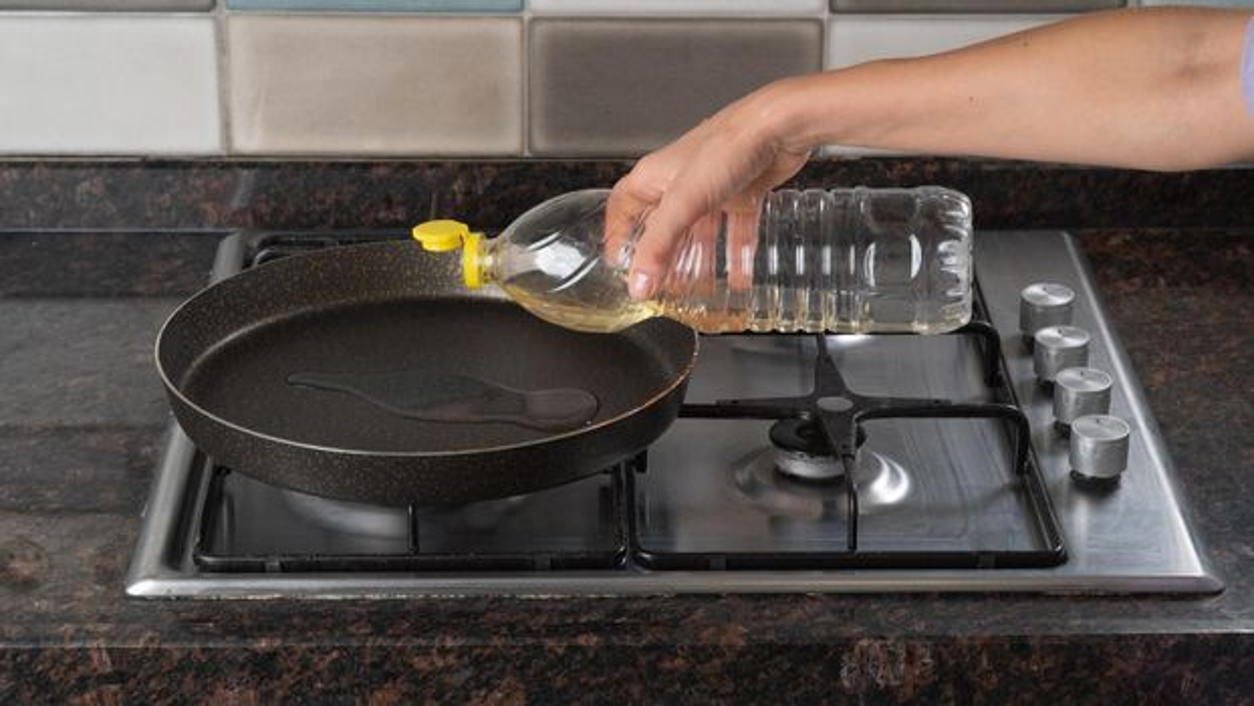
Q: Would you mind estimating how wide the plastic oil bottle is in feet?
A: about 0.2 feet
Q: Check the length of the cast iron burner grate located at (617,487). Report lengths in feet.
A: about 1.4 feet
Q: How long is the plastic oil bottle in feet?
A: about 1.0 feet
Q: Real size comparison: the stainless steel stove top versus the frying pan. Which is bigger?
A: the stainless steel stove top
